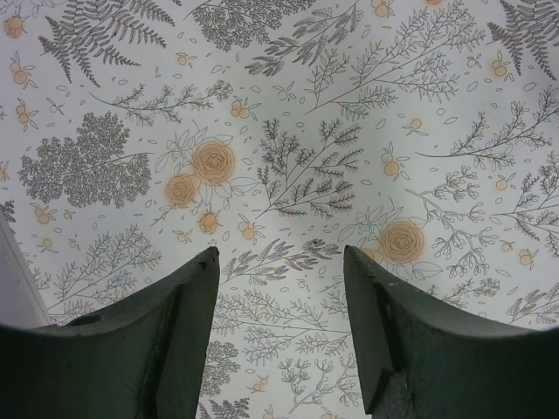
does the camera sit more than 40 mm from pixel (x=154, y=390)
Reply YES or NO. YES
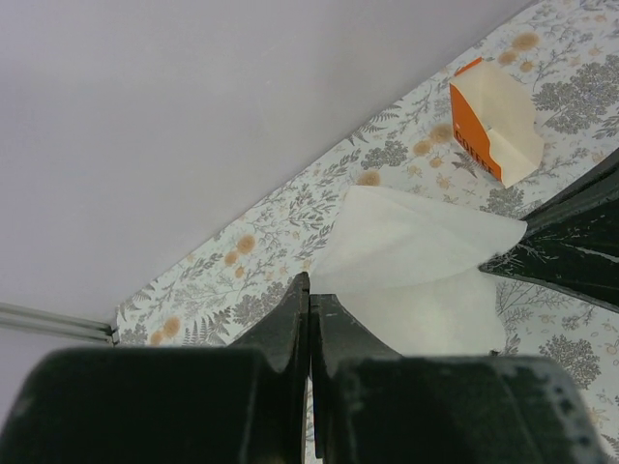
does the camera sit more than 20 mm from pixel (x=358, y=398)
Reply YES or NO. YES
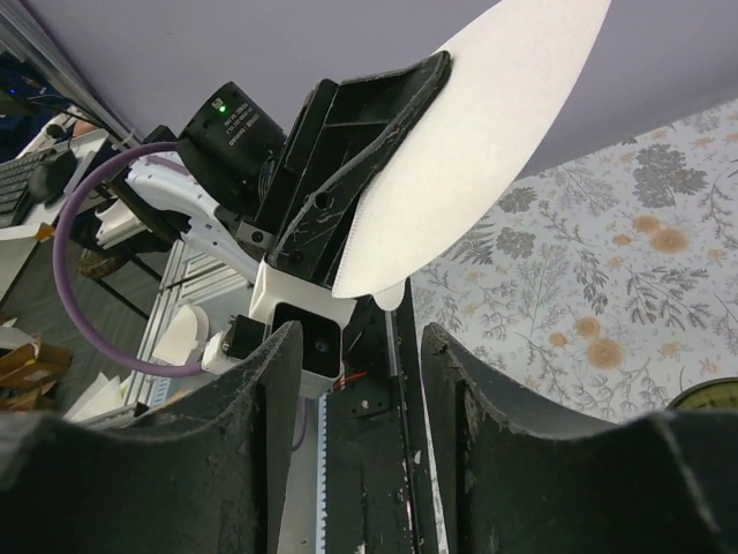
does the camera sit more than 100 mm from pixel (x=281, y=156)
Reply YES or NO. YES
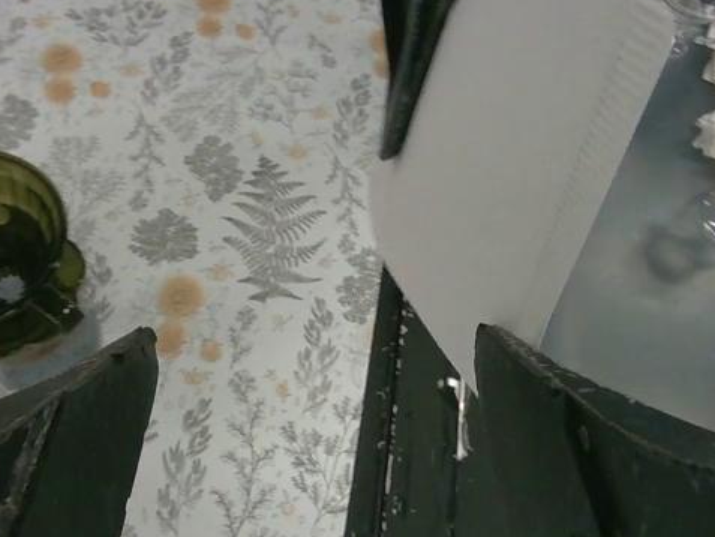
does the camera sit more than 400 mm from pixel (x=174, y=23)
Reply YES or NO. YES
